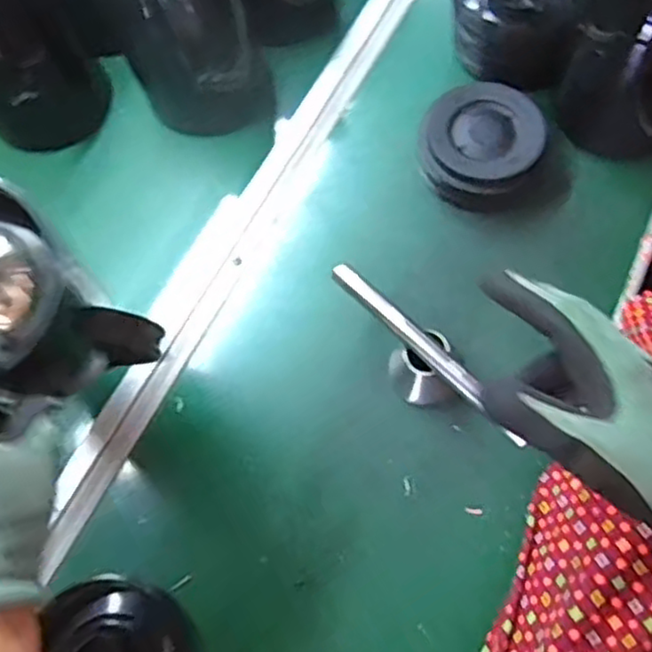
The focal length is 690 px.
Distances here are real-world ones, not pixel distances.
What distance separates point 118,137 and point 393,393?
0.40 m

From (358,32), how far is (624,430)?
579 mm

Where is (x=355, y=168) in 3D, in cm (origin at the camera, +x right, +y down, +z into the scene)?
(3.2, -16.2, 68.2)

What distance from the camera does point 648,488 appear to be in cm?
31.5

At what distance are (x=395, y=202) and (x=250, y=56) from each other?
0.21 metres

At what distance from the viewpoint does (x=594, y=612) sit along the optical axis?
41.7 cm

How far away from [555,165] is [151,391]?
1.417ft

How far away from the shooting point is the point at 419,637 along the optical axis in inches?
21.07

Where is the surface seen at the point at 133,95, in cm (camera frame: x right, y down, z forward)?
(-20.6, -25.3, 74.2)

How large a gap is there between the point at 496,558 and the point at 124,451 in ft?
1.04

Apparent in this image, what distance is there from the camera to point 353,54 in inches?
28.94

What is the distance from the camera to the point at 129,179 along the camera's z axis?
734mm

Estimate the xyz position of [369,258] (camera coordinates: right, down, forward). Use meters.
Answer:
(0.044, -0.067, 0.651)

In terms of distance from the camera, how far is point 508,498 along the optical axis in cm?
55.4

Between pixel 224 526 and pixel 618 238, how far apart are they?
0.43 metres

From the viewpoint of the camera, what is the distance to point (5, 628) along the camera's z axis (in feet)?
1.11

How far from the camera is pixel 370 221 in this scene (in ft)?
2.17

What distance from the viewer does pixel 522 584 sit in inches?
18.83
